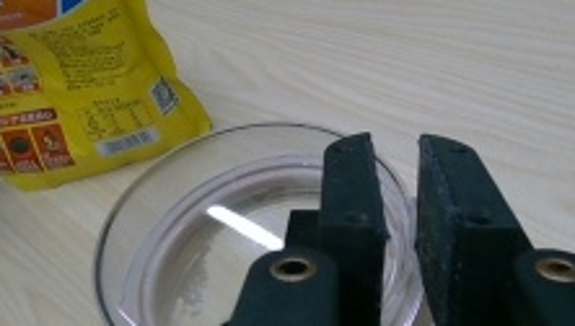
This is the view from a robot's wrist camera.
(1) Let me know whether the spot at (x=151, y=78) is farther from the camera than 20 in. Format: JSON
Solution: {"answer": false}
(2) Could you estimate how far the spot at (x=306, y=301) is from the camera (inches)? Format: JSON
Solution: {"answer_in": 2.6}
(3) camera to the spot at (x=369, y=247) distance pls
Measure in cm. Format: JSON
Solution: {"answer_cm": 7.7}
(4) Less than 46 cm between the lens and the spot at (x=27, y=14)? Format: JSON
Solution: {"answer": true}
